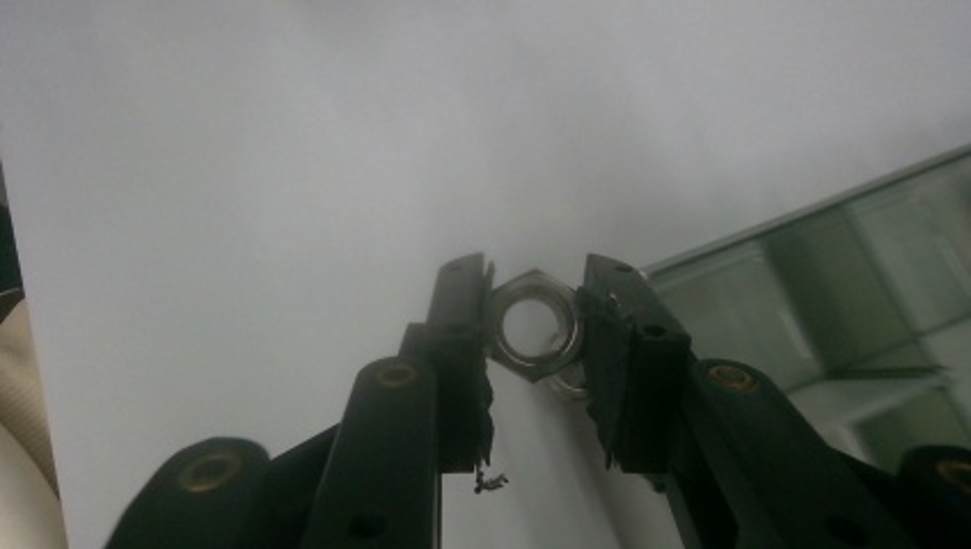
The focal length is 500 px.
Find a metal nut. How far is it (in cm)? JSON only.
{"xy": [534, 287], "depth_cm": 9.1}
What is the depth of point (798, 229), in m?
0.171
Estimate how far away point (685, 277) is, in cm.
16.8
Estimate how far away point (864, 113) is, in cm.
18.6
